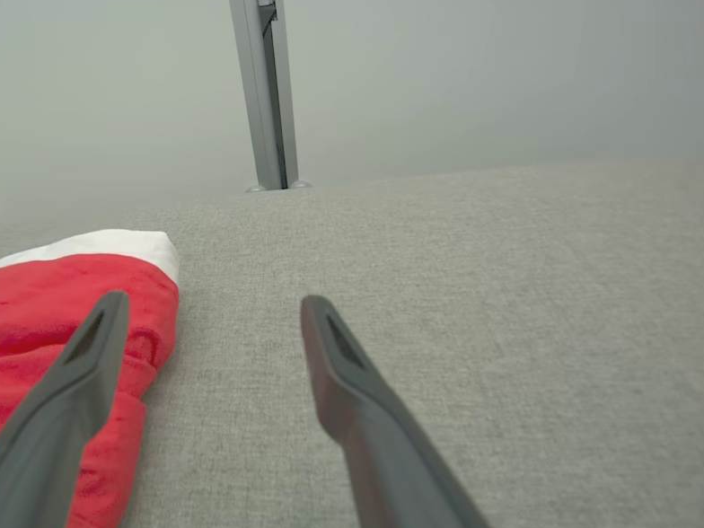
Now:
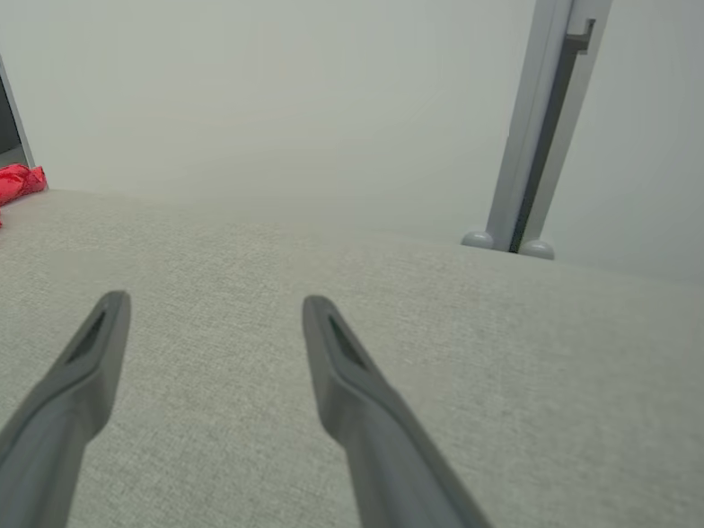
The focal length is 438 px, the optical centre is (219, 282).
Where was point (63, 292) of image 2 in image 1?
out of view
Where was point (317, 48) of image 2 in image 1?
[66, 54]
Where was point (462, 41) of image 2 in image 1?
[182, 26]
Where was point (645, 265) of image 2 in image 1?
[379, 177]
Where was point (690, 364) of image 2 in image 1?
[336, 232]
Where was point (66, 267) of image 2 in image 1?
out of view
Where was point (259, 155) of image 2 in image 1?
[51, 165]
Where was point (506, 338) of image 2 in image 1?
[208, 253]
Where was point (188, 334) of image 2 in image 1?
out of view
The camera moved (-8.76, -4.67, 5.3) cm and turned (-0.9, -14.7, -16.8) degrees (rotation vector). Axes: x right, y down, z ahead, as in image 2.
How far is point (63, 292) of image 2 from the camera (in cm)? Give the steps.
Match in image 1: out of view, so can't triangulate
Depth by eye ≈ 33.2 cm
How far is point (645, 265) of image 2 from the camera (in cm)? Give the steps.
Match in image 1: (379, 177)
Lens distortion: too large to triangulate
Depth by eye ≈ 51.3 cm
